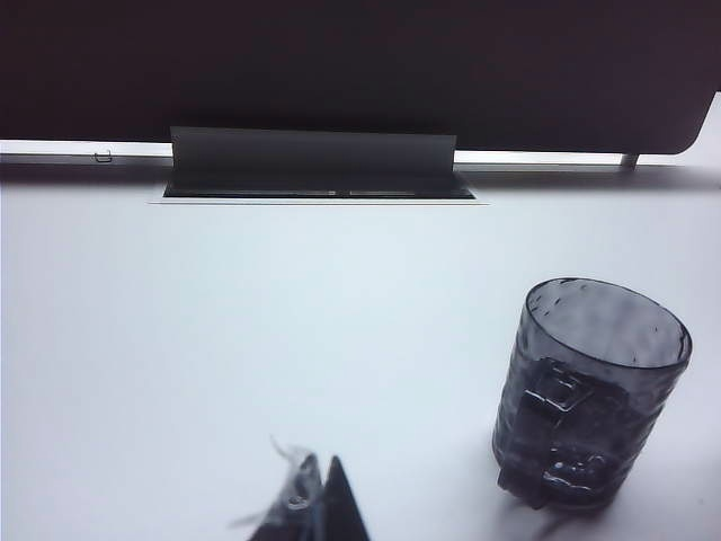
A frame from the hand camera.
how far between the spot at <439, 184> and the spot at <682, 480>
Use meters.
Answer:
My estimate is 0.458 meters.
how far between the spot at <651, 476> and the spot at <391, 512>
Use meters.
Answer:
My estimate is 0.151 meters.
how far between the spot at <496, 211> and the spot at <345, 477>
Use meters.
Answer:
My estimate is 0.421 meters.
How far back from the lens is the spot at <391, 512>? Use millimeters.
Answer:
Estimated at 257 millimeters.
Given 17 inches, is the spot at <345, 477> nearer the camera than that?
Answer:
Yes
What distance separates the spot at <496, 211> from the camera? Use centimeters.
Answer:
Its depth is about 61.4 centimeters.
